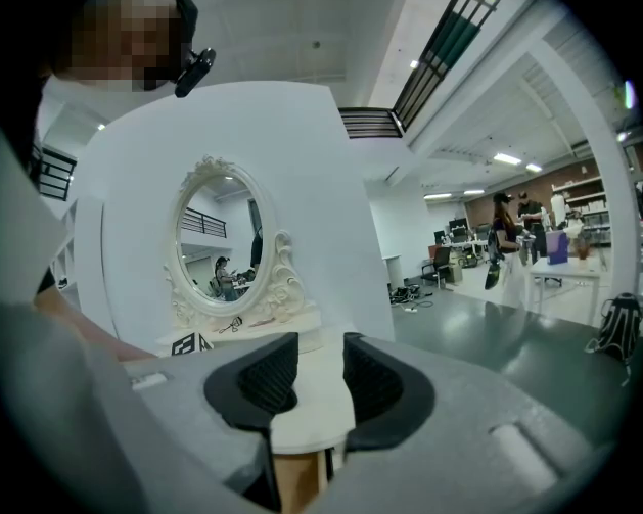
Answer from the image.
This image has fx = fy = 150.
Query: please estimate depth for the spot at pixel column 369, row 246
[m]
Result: 0.633 meters
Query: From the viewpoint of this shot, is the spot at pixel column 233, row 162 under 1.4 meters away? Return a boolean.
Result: true
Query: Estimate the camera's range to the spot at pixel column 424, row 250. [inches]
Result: 145.2 inches
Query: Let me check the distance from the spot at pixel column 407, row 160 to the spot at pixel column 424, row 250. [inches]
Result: 94.9 inches
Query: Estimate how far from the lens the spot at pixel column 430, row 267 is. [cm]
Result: 352.6 centimeters
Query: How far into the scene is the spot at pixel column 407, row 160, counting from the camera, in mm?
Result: 2355 millimeters
